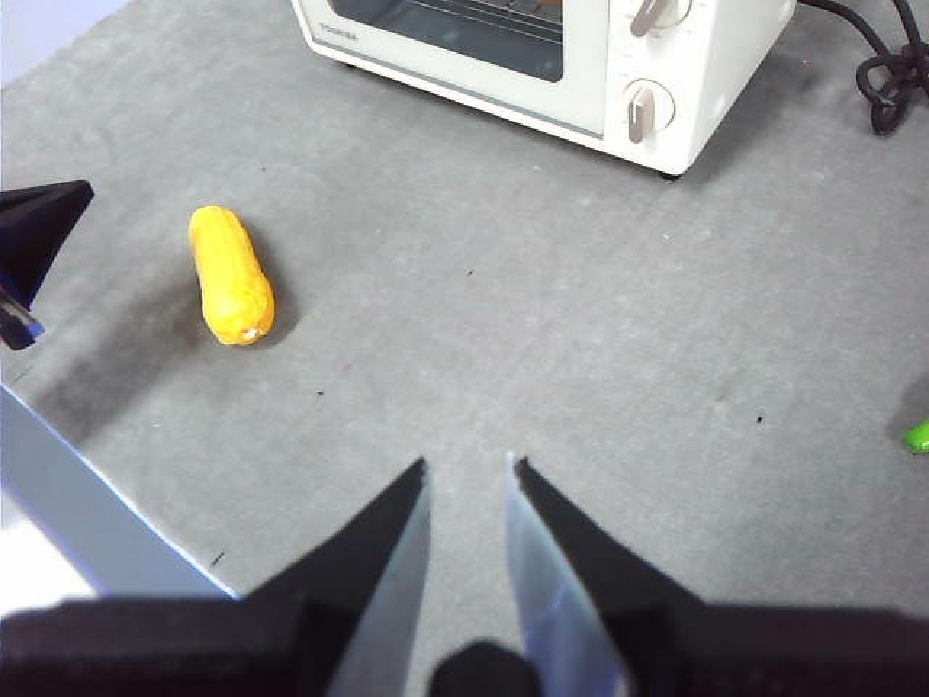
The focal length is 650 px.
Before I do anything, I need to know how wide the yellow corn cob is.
43 millimeters
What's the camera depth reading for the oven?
387 millimeters
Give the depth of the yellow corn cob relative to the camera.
445 millimeters
